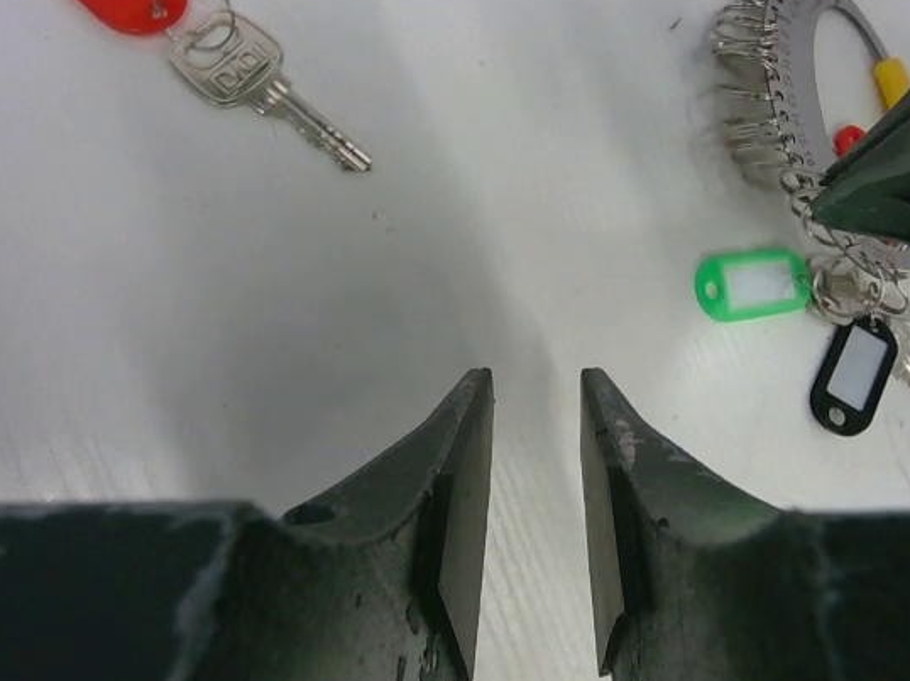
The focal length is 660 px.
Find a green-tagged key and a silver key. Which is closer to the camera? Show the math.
Green-tagged key: pixel (743, 286), depth ~ 21.8 cm
Silver key: pixel (232, 61), depth ~ 16.1 cm
Compare the depths: 16.1 < 21.8
Answer: silver key
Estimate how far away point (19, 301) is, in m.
0.135
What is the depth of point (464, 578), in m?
0.092
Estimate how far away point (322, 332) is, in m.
0.160
